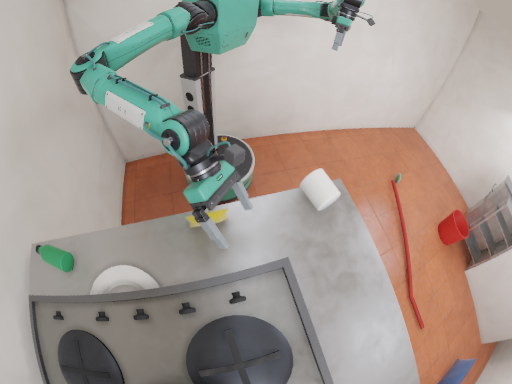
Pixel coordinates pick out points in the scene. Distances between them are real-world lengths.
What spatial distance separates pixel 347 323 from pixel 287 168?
5.272ft

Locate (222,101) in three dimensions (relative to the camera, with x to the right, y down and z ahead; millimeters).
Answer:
(-291, -785, 1603)

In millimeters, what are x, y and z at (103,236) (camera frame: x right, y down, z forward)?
(-461, 135, 474)

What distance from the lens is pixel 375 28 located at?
1.190 meters

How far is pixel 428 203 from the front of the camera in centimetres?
190.0

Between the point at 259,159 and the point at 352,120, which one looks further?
the point at 352,120

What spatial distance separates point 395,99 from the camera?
2106 millimetres

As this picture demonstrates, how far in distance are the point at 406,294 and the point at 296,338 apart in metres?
1.704

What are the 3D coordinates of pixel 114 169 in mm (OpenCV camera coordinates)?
(-1262, -201, 1473)

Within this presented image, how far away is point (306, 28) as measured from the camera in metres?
1.172

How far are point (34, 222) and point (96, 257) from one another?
479 mm

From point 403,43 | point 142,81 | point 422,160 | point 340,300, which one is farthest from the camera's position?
point 422,160

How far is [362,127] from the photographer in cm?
247.6

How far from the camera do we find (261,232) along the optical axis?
0.543 meters

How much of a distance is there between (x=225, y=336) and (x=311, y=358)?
0.211 m

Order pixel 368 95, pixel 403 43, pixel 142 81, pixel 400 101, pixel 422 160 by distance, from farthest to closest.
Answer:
1. pixel 422 160
2. pixel 400 101
3. pixel 368 95
4. pixel 403 43
5. pixel 142 81

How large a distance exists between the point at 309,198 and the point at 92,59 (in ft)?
2.287

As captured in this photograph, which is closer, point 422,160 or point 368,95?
point 368,95

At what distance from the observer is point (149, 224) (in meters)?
0.517

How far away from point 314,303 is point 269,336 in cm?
15.4

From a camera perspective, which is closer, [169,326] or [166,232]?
[169,326]

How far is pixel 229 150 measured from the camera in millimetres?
287

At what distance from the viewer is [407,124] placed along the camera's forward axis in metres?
2.711
